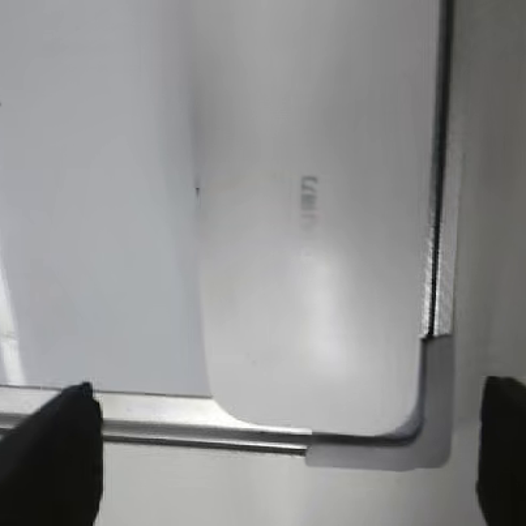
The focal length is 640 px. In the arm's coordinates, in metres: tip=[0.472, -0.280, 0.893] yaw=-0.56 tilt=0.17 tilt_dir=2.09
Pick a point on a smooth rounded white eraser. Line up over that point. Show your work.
Smooth rounded white eraser: at (311, 222)
Going straight down, the gripper lands at: (316, 309)
Offset right in the picture ≈ -0.002 m
Offset up in the picture ≈ 0.025 m
Picture right, in the arm's axes = (cos(yaw), sin(yaw)) = (cos(-0.56), sin(-0.56)) = (0.847, -0.531)
Picture up, in the arm's axes = (-sin(yaw), cos(yaw)) = (0.531, 0.847)
Move = offset right × picture right + offset up × picture up = -0.002 × (0.847, -0.531) + 0.025 × (0.531, 0.847) = (0.012, 0.022) m
New position = tip + move = (0.472, -0.280) + (0.012, 0.022) = (0.484, -0.258) m
Distance to move = √(0.012² + 0.022²) = 0.025 m
Lined up already (within 0.02 m)? 0.025 ≥ 0.02, so no
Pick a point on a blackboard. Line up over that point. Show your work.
Blackboard: at (43, 236)
Going straight down, the gripper lands at: (316, 309)
Offset right in the picture ≈ -0.095 m
Offset up in the picture ≈ 0.008 m
Picture right, in the arm's axes = (cos(yaw), sin(yaw)) = (cos(-0.56), sin(-0.56)) = (0.847, -0.531)
Picture up, in the arm's axes = (-sin(yaw), cos(yaw)) = (0.531, 0.847)
Move = offset right × picture right + offset up × picture up = -0.095 × (0.847, -0.531) + 0.008 × (0.531, 0.847) = (-0.076, 0.057) m
New position = tip + move = (0.472, -0.280) + (-0.076, 0.057) = (0.396, -0.223) m
Distance to move = √((-0.076)² + 0.057²) = 0.095 m
Lined up already (within 0.02 m)? 0.095 ≥ 0.02, so no
